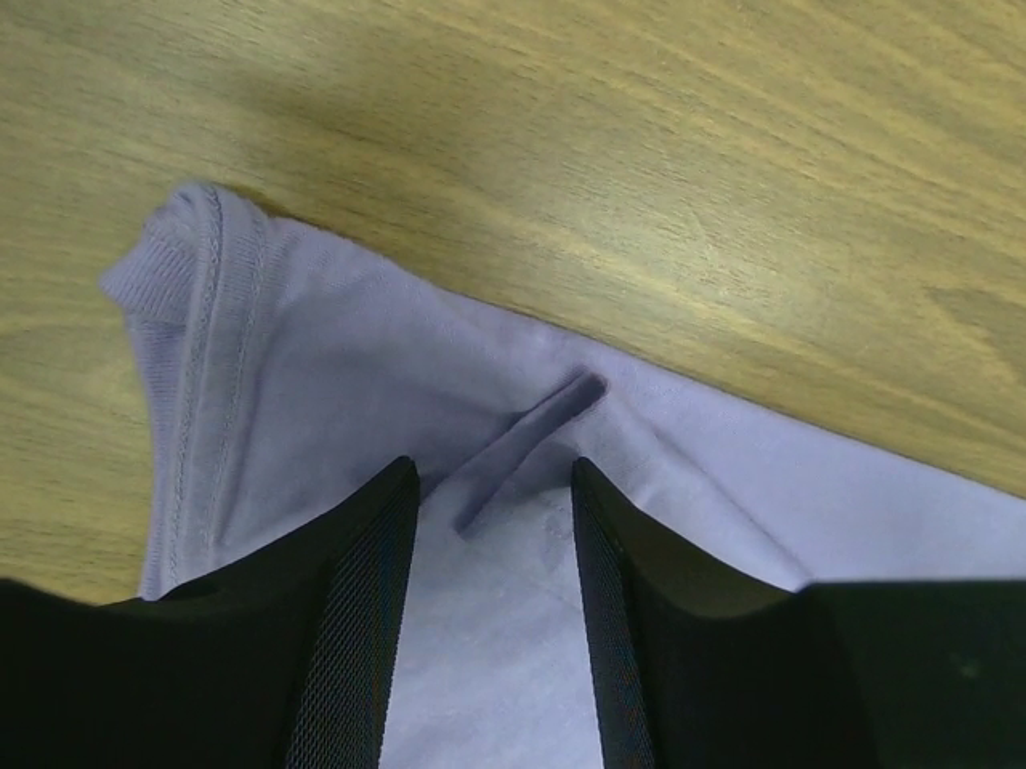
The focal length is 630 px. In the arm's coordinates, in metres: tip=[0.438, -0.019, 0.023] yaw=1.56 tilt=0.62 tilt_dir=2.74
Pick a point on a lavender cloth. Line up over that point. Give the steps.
Lavender cloth: pixel (300, 361)
Going straight down, the gripper lands at: (491, 459)
Gap right in the picture ≈ -0.040 m
Gap up in the picture ≈ 0.027 m
Picture right, in the arm's axes = (cos(yaw), sin(yaw)) = (cos(1.56), sin(1.56)) = (0.011, 1.000)
Picture up, in the arm's axes = (-sin(yaw), cos(yaw)) = (-1.000, 0.011)
Move = gap right × picture right + gap up × picture up = -0.040 × (0.011, 1.000) + 0.027 × (-1.000, 0.011) = (-0.027, -0.040) m
New position = tip + move = (0.438, -0.019) + (-0.027, -0.040) = (0.411, -0.059) m
Distance to move = √((-0.027)² + (-0.040)²) = 0.048 m
Lined up before the move (within 0.02 m)? 0.048 ≥ 0.02, so no
